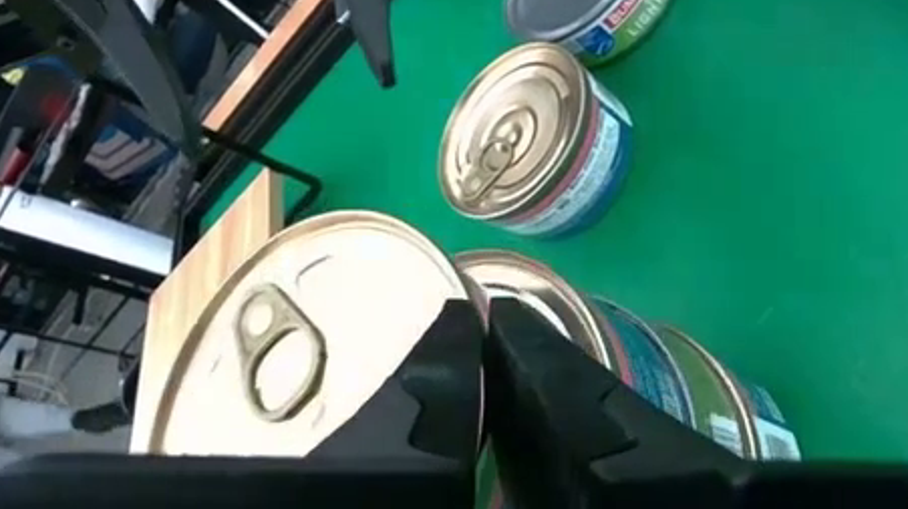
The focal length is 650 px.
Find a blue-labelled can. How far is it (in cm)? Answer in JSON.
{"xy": [536, 141], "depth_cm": 27.8}
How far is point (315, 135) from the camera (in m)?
0.544
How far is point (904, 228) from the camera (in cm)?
20.0
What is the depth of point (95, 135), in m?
2.017
